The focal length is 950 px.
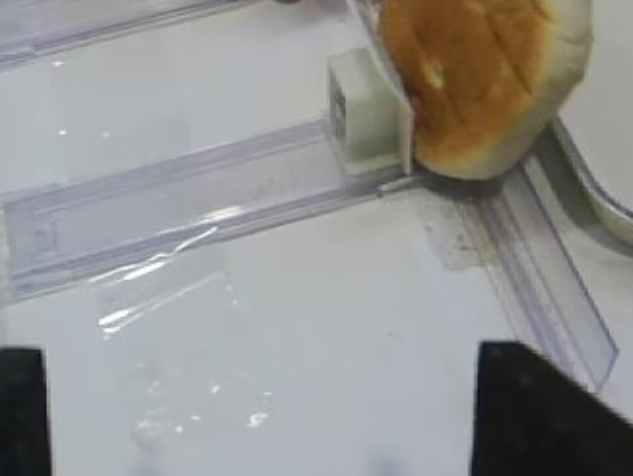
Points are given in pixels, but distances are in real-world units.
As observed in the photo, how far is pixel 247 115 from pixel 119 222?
0.201 feet

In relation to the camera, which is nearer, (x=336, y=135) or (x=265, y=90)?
(x=336, y=135)

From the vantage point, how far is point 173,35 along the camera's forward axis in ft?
1.187

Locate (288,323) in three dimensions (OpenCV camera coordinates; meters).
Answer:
(-0.009, 0.027, 0.302)

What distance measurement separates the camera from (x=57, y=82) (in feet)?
1.158

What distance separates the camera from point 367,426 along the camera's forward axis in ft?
0.934

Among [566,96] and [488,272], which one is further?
[488,272]

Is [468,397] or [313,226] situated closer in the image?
[468,397]

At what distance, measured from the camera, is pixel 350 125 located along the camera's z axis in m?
0.300

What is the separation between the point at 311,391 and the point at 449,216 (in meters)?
0.075

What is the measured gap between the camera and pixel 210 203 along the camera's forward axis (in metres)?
0.324

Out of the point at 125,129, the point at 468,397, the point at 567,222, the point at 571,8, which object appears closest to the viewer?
the point at 571,8

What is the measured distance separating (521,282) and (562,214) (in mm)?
29

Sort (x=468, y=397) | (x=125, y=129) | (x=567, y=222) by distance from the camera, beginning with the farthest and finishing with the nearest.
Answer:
(x=125, y=129)
(x=567, y=222)
(x=468, y=397)

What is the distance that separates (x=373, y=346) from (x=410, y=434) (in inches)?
1.13

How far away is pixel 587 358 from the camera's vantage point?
0.293 metres

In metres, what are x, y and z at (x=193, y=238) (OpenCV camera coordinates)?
(-0.041, 0.000, 0.317)

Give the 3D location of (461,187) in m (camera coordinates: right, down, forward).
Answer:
(0.049, -0.017, 0.323)

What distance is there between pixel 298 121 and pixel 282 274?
61 millimetres

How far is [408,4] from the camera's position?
309 millimetres

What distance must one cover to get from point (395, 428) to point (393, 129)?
93 millimetres

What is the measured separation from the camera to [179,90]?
34.9 cm

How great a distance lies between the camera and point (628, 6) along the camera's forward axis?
1.167 feet
